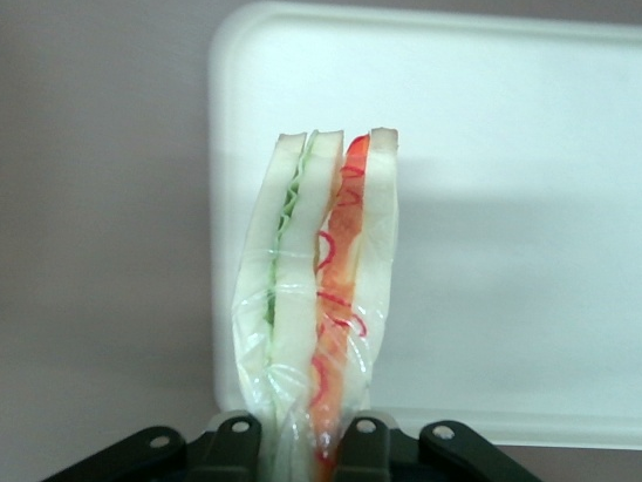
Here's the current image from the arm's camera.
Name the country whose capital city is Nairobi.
Kenya

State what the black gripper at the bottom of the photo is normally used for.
It is used for grasping and holding objects so they can be moved.

what depth is the spot at (553, 368) at
Answer in a sentence.
The depth is 30.0 cm.

Identify the one closer to the camera: the tray at (547, 194) or the sandwich at (320, 299). Tell me briefly.
Closer: the sandwich

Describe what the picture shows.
A black gripper holds a sandwich in clear wrapping above a white tray on a grey surface.

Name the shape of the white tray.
Rectangular with rounded corners

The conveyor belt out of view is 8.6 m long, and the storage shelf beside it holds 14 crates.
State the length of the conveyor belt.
The conveyor belt is 8.6 m long.

